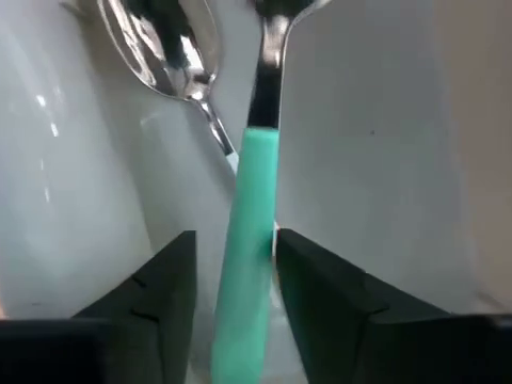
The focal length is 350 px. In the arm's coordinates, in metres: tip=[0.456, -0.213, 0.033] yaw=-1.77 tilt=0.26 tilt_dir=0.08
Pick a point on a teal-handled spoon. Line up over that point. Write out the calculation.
Teal-handled spoon: pixel (245, 203)
Where the gripper would land: (244, 249)
Gap right in the image ≈ 0.000 m
Gap up in the image ≈ 0.016 m
Image right, in the arm's axes = (cos(yaw), sin(yaw)) = (cos(-1.77), sin(-1.77)) = (-0.198, -0.980)
Image up, in the arm's axes = (-sin(yaw), cos(yaw)) = (0.980, -0.198)
Move = gap right * image right + gap up * image up = 0.000 * (-0.198, -0.980) + 0.016 * (0.980, -0.198) = (0.016, -0.003) m
Goal = tip + move = (0.456, -0.213) + (0.016, -0.003) = (0.472, -0.216) m
Distance to move = sqrt(0.016^2 + (-0.003)^2) = 0.016 m
Already lined up (within 0.02 m)? 0.016 < 0.02, so yes
